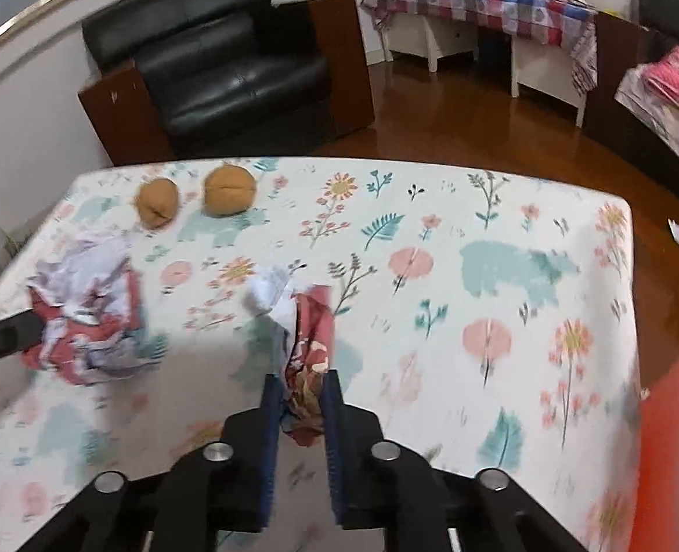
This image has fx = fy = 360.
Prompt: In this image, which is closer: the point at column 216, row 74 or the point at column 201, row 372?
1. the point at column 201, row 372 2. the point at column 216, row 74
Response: 1.

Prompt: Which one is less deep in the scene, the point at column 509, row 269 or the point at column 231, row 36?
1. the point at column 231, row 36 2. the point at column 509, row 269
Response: 2.

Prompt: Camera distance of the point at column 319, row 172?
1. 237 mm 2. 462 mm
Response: 1.

